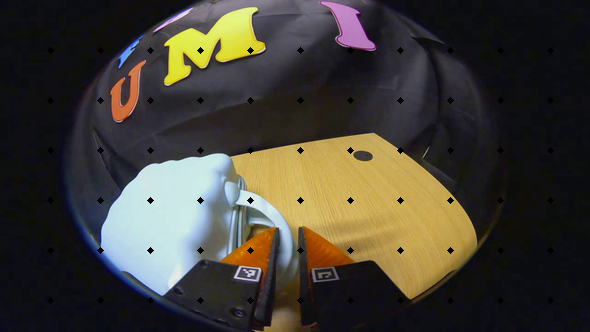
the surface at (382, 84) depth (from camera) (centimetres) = 39.5
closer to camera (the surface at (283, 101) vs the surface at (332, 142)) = surface at (283, 101)
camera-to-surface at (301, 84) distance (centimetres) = 39.0
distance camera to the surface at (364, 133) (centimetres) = 52.5
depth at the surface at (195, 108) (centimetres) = 38.7
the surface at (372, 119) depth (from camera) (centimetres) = 48.7
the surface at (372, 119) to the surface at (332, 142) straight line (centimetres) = 20.6
